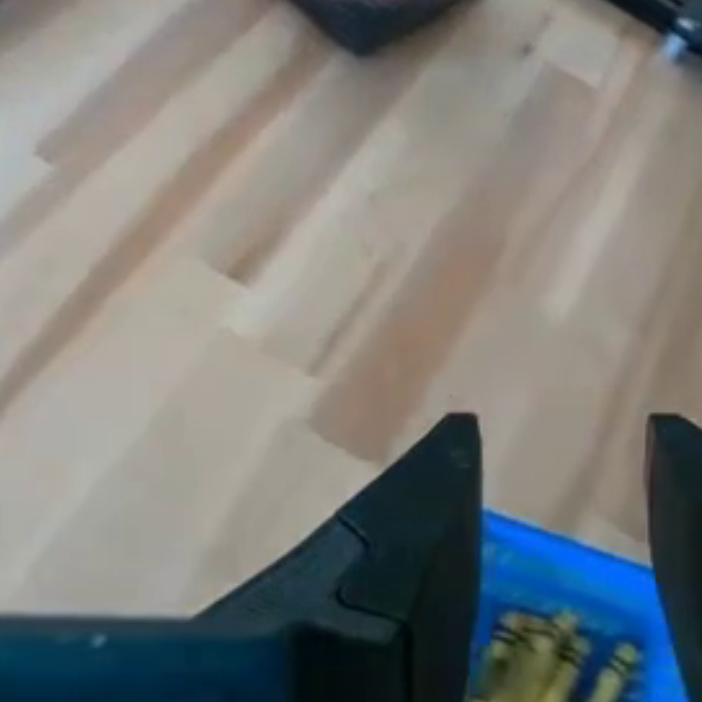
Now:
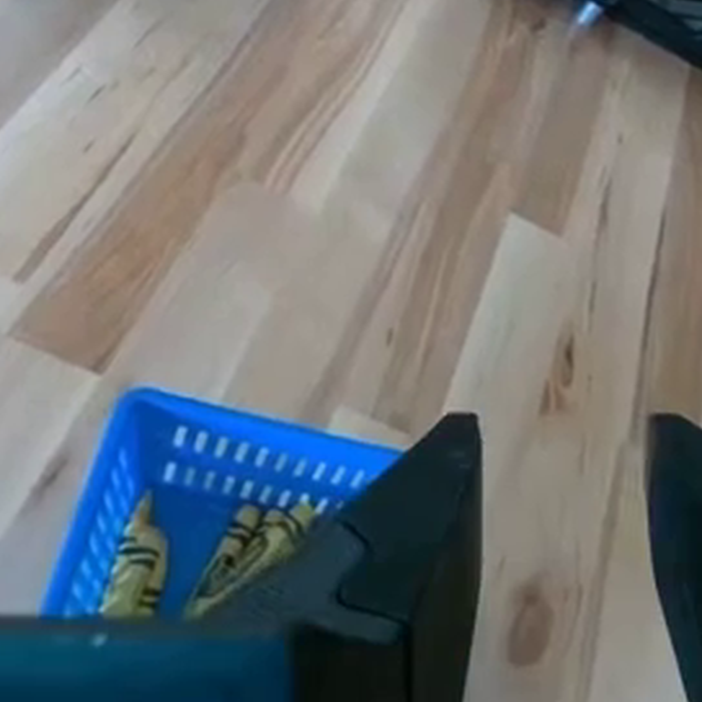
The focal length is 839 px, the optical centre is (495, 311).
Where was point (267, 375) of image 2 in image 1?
[524, 479]
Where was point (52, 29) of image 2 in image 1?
[337, 138]
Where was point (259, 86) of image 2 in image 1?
[511, 194]
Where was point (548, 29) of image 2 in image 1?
out of view
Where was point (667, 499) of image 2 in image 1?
on the gripper
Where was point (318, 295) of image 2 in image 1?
[568, 402]
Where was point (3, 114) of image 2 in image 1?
[298, 217]
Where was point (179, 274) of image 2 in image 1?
[446, 376]
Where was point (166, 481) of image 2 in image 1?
hidden
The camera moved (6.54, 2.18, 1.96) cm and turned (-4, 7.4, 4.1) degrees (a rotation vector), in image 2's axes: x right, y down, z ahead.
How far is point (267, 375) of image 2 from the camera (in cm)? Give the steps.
In image 1: (524, 479)
Lens distortion: small
Corrected for the turn = (524, 479) rotated by (4, -7.4, -4.1) degrees = (426, 421)
Parallax in x = 426 − 267 = 159 px
Pixels from centre = 426 − 495 = -69 px
Depth = (focal length × move right − pixels from centre × move ahead) ÷ parallax = (839 × 6.54 − (-69) × 1.96) ÷ 159 = (5487.06 − (-135.24)) ÷ 159 = 5622.3 ÷ 159 = 35.4 cm
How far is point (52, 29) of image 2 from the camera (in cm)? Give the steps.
In image 1: (337, 138)
Lens distortion: small
Corrected for the turn = (337, 138) rotated by (4, -7.4, -4.1) degrees = (203, 85)
Parallax in x = 203 − 52 = 151 px
Pixels from centre = 203 − 495 = -292 px
Depth = (focal length × move right − pixels from centre × move ahead) ÷ parallax = (839 × 6.54 − (-292) × 1.96) ÷ 151 = (5487.06 − (-572.32)) ÷ 151 = 6059.38 ÷ 151 = 40.1 cm
